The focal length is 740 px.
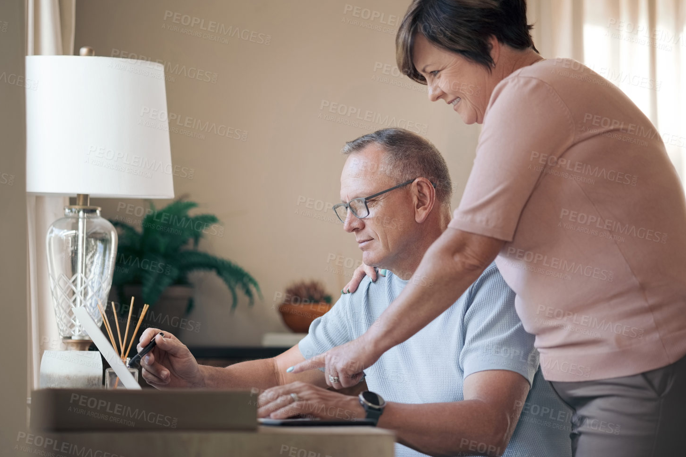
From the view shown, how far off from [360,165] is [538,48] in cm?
230

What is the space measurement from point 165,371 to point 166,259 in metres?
1.62

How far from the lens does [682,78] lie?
3.61 meters

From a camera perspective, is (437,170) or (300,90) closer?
(437,170)

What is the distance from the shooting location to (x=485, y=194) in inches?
41.9

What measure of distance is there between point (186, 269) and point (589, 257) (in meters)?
2.30

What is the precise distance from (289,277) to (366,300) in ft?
5.82

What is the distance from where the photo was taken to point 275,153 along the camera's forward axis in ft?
11.5

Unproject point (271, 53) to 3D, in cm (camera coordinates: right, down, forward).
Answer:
(-34, -84, 351)

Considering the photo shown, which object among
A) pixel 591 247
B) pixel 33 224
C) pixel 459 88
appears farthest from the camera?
pixel 33 224

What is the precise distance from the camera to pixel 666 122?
3592mm

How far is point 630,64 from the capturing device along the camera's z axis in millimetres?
3610

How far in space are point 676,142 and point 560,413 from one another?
2639 mm

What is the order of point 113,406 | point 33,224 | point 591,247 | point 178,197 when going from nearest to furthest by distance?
point 113,406 → point 591,247 → point 33,224 → point 178,197

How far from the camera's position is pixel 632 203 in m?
1.05

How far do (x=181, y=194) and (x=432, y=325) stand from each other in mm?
2138

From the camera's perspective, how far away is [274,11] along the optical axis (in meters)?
3.52

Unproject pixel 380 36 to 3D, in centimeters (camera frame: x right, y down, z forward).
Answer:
(18, -94, 359)

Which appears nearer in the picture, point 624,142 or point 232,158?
point 624,142

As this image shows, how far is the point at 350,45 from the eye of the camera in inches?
141

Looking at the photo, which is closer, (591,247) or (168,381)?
(591,247)

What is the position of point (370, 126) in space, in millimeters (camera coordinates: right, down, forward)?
(135, -495, 3560)

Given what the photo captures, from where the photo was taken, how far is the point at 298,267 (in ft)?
11.4
